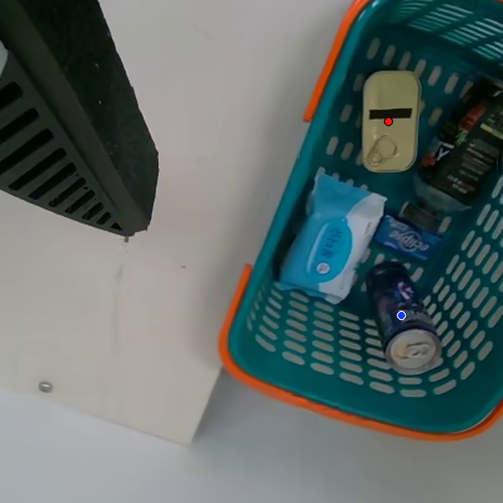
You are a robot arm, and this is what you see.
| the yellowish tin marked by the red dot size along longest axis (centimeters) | 9.9 |
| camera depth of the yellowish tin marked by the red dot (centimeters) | 49.1 |
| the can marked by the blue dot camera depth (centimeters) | 49.1 |
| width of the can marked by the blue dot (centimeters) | 5.1 |
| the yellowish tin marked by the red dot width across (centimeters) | 5.6 |
